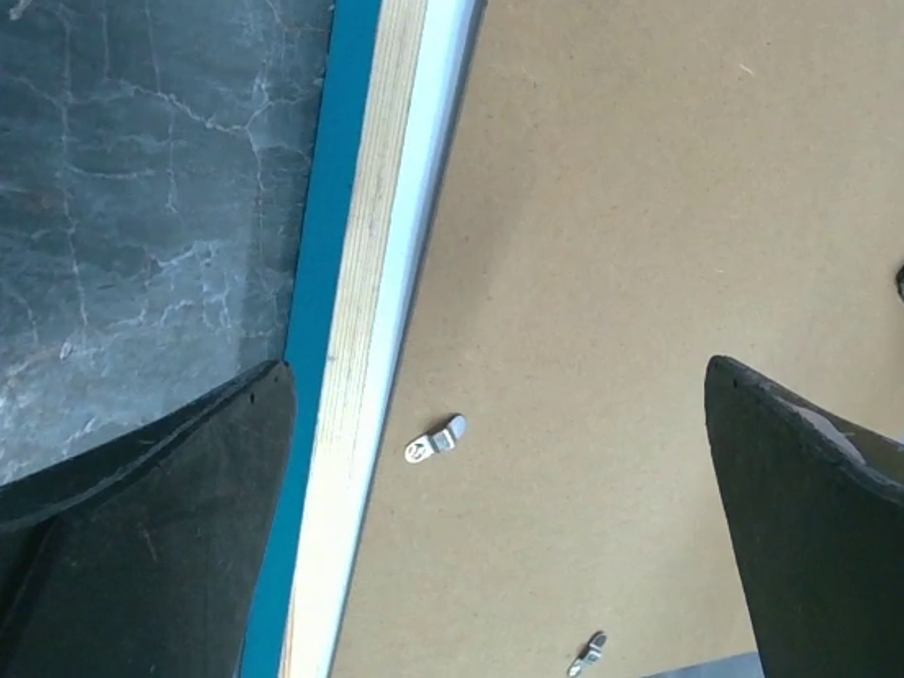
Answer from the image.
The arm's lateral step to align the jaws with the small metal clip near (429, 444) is 2.2 cm left.
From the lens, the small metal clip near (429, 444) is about 22.2 cm away.
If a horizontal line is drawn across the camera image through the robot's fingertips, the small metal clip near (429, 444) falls below it.
